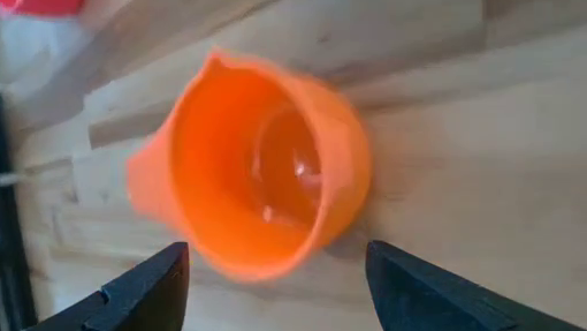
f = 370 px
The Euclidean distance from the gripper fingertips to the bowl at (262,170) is 8.1 centimetres.
